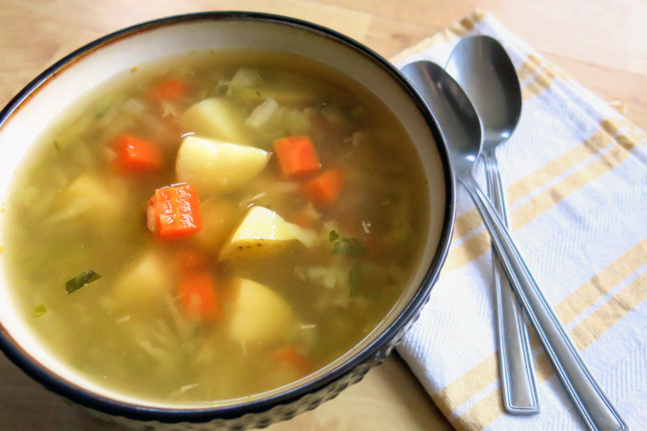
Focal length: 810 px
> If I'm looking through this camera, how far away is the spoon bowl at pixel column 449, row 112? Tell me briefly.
The camera is separated from the spoon bowl at pixel column 449, row 112 by 0.334 m.
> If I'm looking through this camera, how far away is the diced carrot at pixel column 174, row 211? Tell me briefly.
The camera is separated from the diced carrot at pixel column 174, row 211 by 0.277 m.
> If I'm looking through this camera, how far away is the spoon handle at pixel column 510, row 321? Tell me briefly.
The camera is separated from the spoon handle at pixel column 510, row 321 by 0.280 m.
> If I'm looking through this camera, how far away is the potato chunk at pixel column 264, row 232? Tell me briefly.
The camera is separated from the potato chunk at pixel column 264, row 232 by 0.275 m.
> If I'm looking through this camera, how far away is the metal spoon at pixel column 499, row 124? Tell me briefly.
The camera is separated from the metal spoon at pixel column 499, row 124 by 0.335 m.
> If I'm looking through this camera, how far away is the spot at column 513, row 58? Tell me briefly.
The camera is separated from the spot at column 513, row 58 by 0.364 m.
